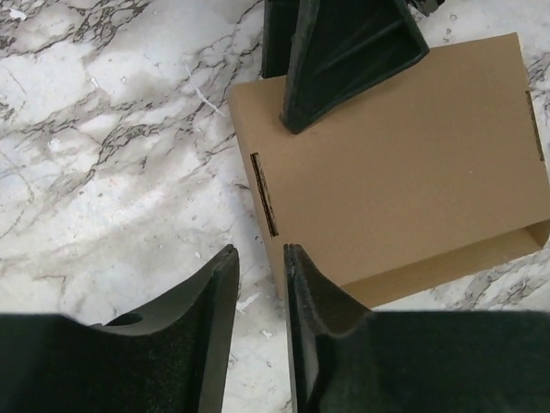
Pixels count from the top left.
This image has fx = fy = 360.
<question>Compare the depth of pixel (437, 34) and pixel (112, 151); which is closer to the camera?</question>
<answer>pixel (112, 151)</answer>
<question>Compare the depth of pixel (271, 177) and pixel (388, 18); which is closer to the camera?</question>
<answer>pixel (388, 18)</answer>
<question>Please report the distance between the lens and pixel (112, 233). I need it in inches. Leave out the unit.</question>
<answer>8.8</answer>
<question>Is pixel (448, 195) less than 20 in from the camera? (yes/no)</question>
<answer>yes</answer>
